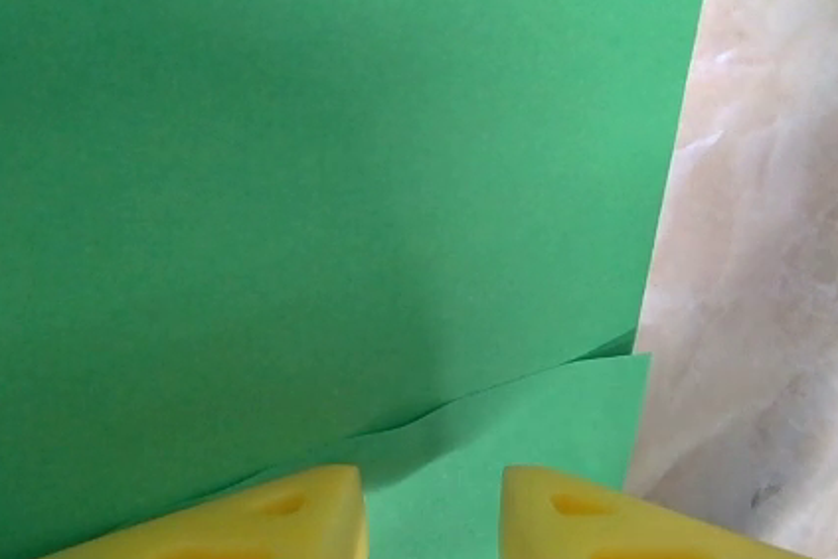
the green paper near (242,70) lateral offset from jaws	left: 1.6 cm
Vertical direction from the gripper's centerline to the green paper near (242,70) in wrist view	up
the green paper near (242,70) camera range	6.7 cm
